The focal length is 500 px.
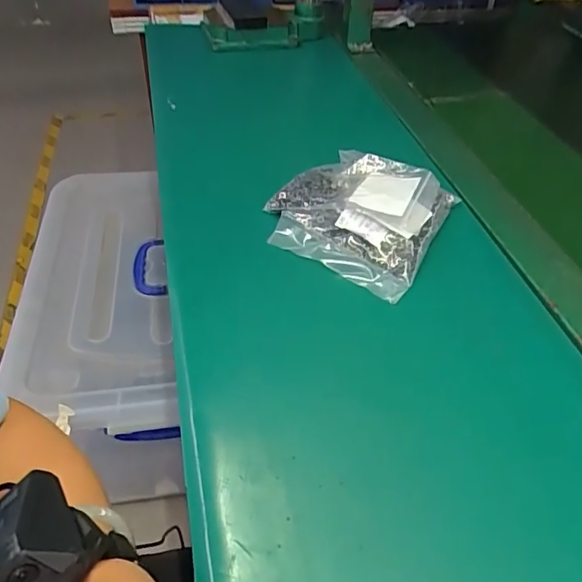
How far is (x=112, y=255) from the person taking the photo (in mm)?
1001

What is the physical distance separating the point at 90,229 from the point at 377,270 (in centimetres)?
80.8

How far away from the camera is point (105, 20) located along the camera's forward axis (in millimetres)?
2046

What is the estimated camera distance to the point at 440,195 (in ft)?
1.61

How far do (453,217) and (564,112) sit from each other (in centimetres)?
80.0

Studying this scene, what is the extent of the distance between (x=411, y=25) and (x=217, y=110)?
1.384 ft

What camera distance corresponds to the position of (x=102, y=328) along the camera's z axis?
85.1cm

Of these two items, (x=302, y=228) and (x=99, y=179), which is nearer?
(x=302, y=228)

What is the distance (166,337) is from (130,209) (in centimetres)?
37.9

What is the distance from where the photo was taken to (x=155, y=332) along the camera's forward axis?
2.748 ft

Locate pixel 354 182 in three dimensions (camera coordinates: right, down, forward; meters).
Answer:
(0.061, -0.104, 0.486)

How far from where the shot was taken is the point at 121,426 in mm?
722

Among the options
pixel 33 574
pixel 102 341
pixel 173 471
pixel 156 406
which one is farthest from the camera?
pixel 173 471

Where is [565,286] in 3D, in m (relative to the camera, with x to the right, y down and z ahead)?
(0.230, -0.004, 0.422)

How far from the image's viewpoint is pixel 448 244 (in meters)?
0.46

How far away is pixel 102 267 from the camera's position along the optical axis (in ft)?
3.22

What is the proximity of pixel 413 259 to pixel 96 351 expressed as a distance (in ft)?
1.88

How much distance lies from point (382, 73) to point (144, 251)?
0.54 m

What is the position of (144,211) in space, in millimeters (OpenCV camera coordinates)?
(-305, -165, 1050)

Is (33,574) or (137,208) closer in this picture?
(33,574)

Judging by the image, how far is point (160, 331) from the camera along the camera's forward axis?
83.2 cm

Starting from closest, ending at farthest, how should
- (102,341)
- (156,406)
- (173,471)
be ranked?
1. (156,406)
2. (102,341)
3. (173,471)
